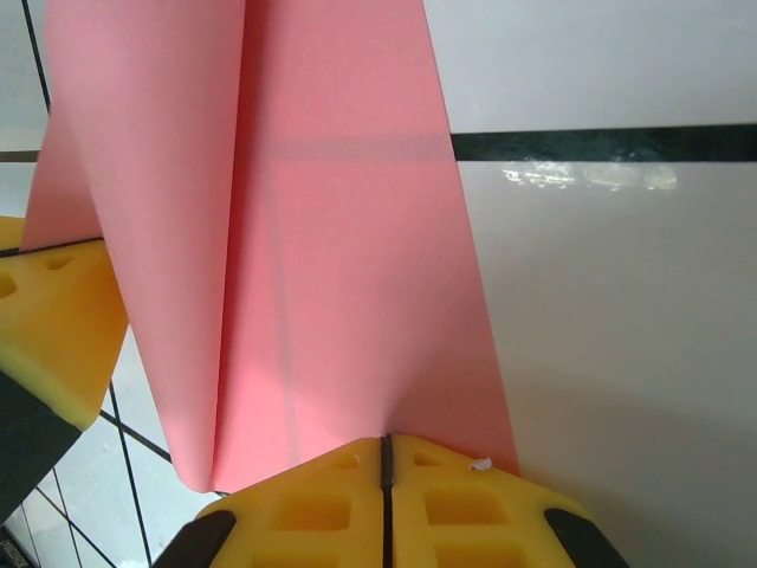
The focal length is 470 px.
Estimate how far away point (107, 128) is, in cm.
7.9
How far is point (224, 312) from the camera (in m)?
0.12
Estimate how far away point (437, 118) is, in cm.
7.0
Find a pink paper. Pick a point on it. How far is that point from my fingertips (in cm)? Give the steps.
Where the fingertips would meet: pixel (388, 461), depth ≈ 9.3 cm
Pink paper: pixel (143, 129), depth ≈ 7.8 cm
Ahead = object depth − fingertip depth = 7.8 − 9.3 = -1.5 cm
Right of the fingertips ≈ -4.2 cm
Down from the fingertips ≈ -6.1 cm
Total distance = √(ahead² + right² + down²) = √((-1.5)² + (-4.2)² + (-6.1)²) = 7.6 cm
